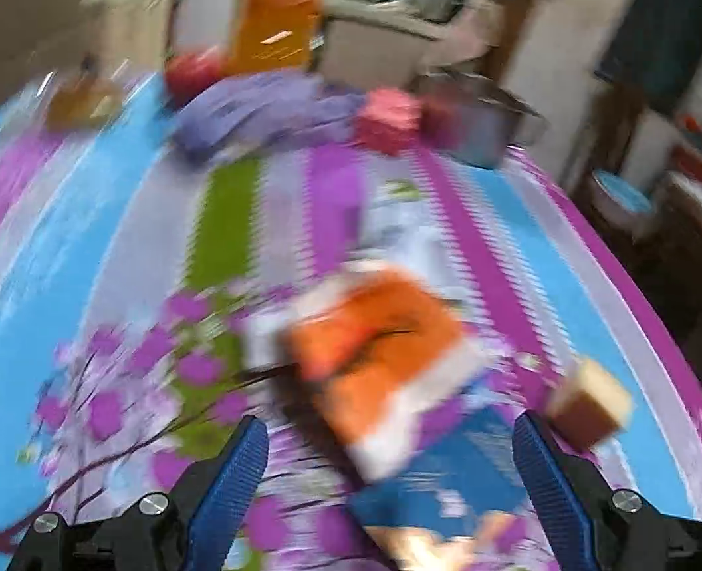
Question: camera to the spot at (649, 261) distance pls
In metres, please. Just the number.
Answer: 1.099

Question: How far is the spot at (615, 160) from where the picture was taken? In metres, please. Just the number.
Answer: 1.440

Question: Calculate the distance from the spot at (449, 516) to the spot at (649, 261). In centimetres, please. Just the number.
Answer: 135.8

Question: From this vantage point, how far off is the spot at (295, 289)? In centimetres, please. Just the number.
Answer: 24.7

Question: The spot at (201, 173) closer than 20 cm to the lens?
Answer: no

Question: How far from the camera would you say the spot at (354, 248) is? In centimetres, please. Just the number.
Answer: 29.0

